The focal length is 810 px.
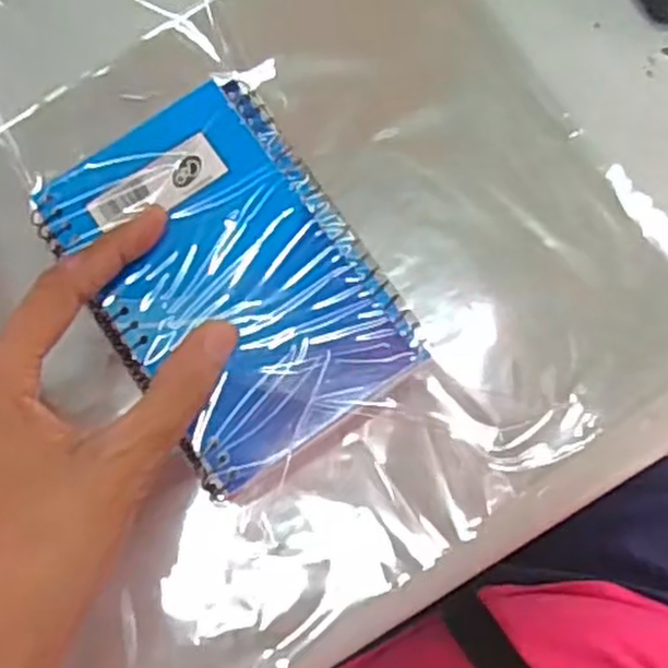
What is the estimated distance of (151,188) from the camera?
0.296m

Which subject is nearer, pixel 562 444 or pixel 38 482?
pixel 38 482

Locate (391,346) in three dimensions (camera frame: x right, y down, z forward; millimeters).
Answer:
(20, 4, 290)

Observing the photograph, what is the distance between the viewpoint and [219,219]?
0.972ft

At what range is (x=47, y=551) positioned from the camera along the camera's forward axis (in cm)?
23.8

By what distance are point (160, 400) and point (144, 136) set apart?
101 millimetres

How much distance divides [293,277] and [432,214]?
0.091 metres

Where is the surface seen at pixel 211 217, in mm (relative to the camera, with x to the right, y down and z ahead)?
(-45, -43, 296)

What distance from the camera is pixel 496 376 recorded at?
0.343 m

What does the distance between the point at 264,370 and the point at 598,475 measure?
154 millimetres

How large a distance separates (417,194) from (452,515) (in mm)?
138

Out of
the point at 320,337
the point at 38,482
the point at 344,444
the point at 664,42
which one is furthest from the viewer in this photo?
the point at 664,42

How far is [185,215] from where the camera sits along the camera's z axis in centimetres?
29.4

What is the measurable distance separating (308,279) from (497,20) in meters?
0.172

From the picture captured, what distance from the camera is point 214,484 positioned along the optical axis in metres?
0.280

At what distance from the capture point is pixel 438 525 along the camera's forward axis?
33.9 centimetres

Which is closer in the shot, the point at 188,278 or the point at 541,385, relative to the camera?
the point at 188,278

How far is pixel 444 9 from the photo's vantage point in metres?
0.374

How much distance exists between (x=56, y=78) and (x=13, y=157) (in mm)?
41

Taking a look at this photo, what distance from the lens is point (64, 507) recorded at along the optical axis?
246 mm

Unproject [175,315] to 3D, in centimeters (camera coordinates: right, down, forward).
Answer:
(-5.7, -0.6, 28.9)

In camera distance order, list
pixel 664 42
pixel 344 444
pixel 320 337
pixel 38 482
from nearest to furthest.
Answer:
pixel 38 482 → pixel 320 337 → pixel 344 444 → pixel 664 42

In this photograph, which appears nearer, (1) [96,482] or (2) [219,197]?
(1) [96,482]
